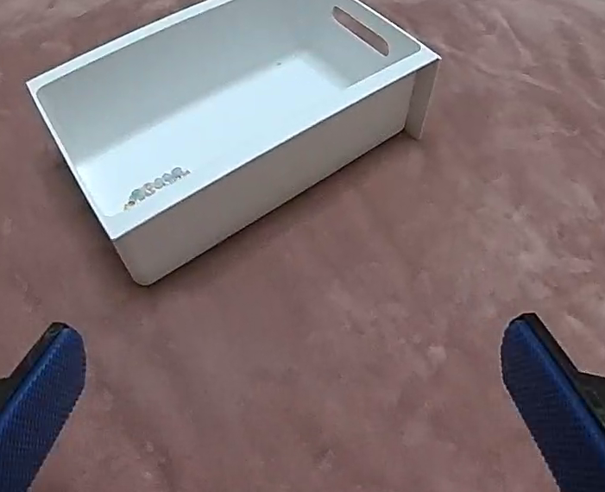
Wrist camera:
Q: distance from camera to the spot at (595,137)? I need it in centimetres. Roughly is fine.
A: 48 centimetres
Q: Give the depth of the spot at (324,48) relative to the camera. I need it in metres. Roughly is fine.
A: 0.52 metres
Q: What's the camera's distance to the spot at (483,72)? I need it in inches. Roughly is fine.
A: 21 inches
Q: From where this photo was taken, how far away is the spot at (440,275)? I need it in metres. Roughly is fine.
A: 0.39 metres
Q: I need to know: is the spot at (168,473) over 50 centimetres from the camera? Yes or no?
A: No
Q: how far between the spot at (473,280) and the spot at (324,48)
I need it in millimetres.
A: 290 millimetres
